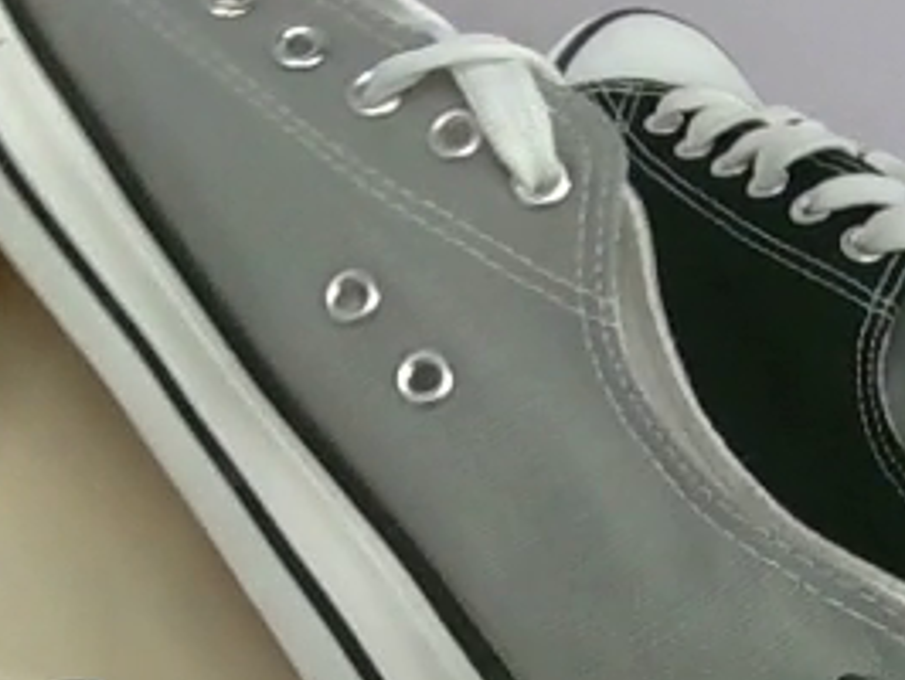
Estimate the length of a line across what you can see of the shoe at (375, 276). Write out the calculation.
Real span: about 8.8 cm
Endpoints: (151, 443), (596, 113)
Span in pixels = sqrt((596 - 151)^2 + (443 - 113)^2) = 554 px
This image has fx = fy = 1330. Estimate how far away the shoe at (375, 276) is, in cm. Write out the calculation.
Depth = focal length * real span / span in pixels = 1330 * 8.8 / 554 = 21.1 cm
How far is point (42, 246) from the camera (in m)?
0.214
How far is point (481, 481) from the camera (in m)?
0.192
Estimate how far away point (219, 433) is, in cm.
20.7
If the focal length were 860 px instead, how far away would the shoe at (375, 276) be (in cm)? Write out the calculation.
Depth = focal length * real span / span in pixels = 860 * 8.8 / 554 = 13.7 cm
